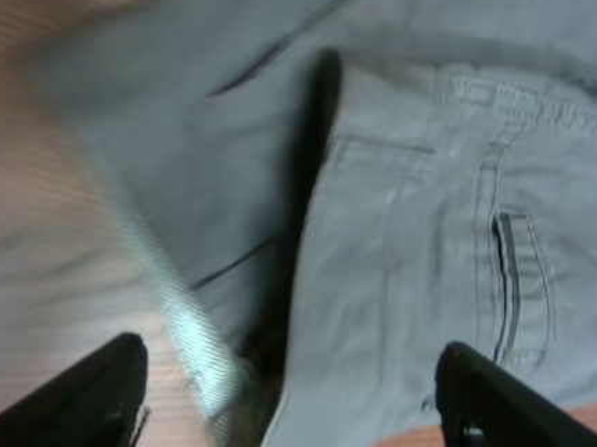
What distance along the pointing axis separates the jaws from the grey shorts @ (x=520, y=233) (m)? 0.147
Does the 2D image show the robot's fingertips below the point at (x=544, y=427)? no
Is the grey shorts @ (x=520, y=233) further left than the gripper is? no
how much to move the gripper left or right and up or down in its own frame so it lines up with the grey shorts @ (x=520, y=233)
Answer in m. 0.127 to the right and 0.056 down
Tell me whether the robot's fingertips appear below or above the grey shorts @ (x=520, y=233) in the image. below
